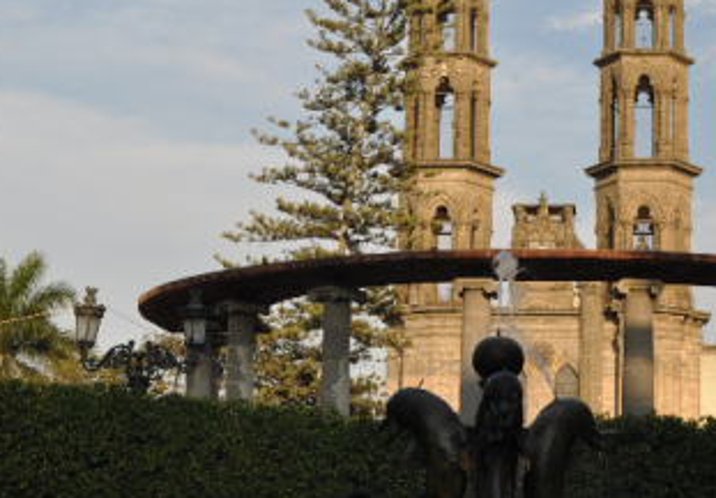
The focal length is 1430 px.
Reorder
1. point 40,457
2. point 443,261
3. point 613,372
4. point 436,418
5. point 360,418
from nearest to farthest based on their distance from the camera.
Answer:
point 436,418 → point 40,457 → point 360,418 → point 443,261 → point 613,372

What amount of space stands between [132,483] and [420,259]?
12.2 m

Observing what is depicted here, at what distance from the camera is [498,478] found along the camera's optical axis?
10.9 m

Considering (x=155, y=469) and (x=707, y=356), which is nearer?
(x=155, y=469)

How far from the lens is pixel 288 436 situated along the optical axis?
71.0 ft

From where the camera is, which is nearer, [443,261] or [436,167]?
[443,261]

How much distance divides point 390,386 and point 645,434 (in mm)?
42454

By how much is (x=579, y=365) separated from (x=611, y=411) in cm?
252

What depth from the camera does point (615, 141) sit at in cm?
6250

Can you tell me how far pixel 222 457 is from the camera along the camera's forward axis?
21.1 m

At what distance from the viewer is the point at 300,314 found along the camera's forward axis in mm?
43325

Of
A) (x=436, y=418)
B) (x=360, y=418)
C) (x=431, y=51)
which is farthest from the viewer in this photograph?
(x=431, y=51)

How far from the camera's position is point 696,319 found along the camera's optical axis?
60.4 m

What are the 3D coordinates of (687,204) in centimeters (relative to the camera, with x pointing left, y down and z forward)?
(-1423, -196, 6109)

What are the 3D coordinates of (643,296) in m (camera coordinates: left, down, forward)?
(-6.46, 1.06, 31.94)

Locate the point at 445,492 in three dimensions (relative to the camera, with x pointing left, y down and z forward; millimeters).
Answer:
(-687, 1912, 11136)

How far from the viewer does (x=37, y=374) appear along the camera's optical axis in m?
49.1

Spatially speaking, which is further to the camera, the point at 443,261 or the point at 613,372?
the point at 613,372

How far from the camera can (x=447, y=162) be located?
199 feet

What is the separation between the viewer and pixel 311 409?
22654 millimetres

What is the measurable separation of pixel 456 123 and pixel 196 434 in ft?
138

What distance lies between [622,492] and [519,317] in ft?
132

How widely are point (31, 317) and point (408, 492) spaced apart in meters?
29.6
